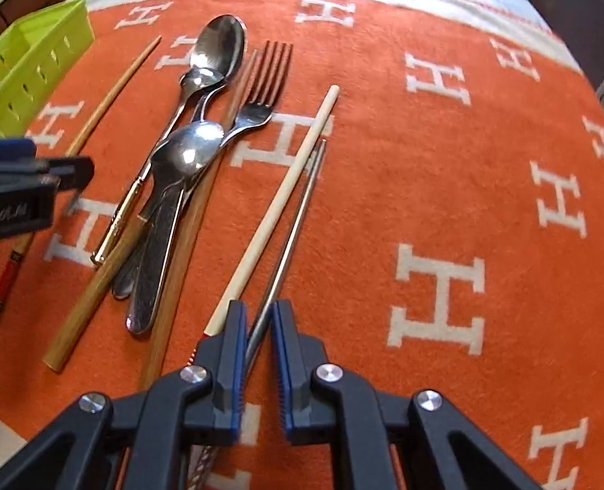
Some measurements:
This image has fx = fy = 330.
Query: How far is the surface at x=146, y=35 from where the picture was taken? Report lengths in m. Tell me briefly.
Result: The distance from the camera to the surface at x=146, y=35 is 0.213 m.
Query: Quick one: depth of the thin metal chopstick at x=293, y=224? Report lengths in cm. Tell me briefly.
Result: The distance between the lens and the thin metal chopstick at x=293, y=224 is 14.5 cm.
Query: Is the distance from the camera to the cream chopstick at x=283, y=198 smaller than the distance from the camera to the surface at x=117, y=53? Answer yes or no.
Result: Yes.
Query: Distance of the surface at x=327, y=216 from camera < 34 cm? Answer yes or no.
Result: Yes.
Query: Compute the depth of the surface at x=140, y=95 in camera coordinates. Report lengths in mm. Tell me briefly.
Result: The camera is separated from the surface at x=140, y=95 by 182 mm.
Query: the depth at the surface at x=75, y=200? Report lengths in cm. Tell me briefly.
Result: The range from the camera to the surface at x=75, y=200 is 15.0 cm.
